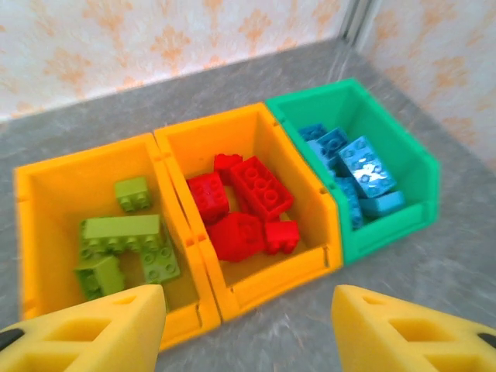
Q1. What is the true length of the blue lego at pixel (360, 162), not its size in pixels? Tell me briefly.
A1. Best guess, 6.3 cm.

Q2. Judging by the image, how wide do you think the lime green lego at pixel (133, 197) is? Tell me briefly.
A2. Somewhere near 3.1 cm.

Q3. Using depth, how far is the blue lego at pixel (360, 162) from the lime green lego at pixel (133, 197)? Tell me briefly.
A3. Around 23.8 cm, point to point.

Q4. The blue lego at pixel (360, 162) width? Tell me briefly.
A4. I'd put it at 3.3 cm.

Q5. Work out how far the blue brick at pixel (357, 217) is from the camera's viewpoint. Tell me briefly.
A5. 31.5 cm from the camera.

